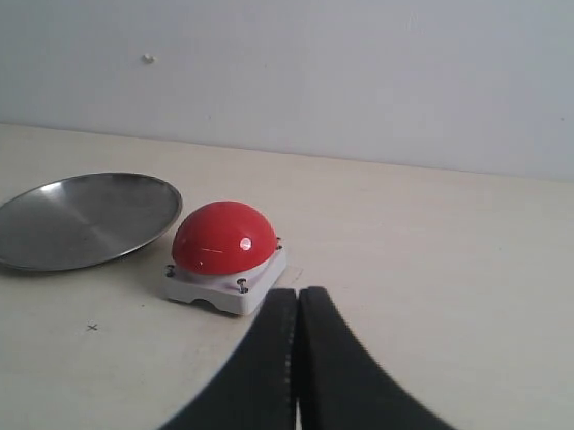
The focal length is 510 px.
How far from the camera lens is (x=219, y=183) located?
650 mm

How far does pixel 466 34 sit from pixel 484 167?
17.3 cm

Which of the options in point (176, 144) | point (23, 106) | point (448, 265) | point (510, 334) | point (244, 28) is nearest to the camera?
point (510, 334)

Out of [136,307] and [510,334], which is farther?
[136,307]

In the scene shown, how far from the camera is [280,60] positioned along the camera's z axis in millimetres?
662

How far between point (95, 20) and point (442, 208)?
53.9 centimetres

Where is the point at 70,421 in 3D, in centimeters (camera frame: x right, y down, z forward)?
(-13.9, 13.2, 34.2)

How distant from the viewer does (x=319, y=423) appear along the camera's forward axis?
0.229 feet

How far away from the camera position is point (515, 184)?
24.87 inches

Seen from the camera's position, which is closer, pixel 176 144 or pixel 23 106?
pixel 176 144

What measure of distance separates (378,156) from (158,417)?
457 mm

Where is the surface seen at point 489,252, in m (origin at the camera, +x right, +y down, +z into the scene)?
(0.198, 0.037, 0.502)

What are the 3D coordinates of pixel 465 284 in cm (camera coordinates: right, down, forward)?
(15.9, 6.2, 45.9)

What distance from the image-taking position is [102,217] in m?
0.573

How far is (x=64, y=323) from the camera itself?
42.5cm

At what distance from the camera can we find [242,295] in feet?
1.337

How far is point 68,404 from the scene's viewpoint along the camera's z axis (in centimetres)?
35.3

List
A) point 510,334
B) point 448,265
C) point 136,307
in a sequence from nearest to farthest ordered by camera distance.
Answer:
point 510,334
point 136,307
point 448,265

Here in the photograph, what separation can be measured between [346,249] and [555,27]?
1.104 ft

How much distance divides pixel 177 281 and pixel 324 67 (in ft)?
1.174

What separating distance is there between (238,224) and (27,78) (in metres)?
0.581

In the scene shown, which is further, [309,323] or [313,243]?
[313,243]

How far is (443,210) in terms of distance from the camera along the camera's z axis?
57.8 centimetres
